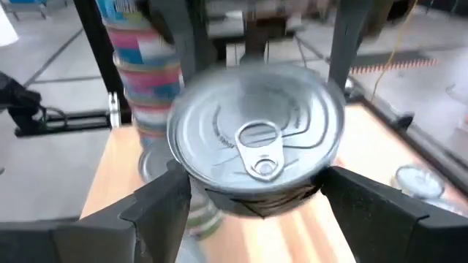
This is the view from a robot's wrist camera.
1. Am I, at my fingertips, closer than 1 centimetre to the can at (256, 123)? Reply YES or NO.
NO
